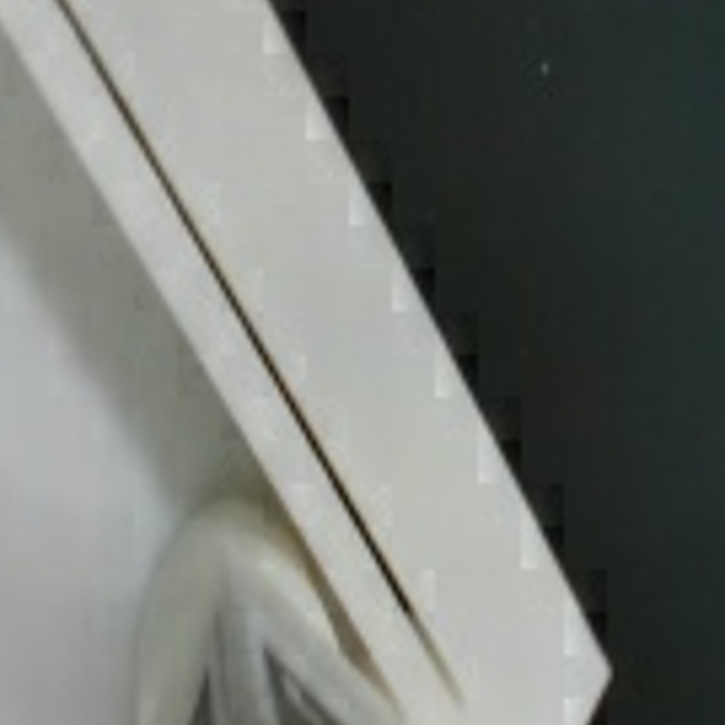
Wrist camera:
In the comparison between the surface at 222,45 and the surface at 609,287, the closer to the camera is the surface at 222,45.
The surface at 614,217 is farther from the camera than the surface at 115,695 by 3.0 cm.
In this image, the depth of the surface at 83,281 is roughly 14.3 cm.
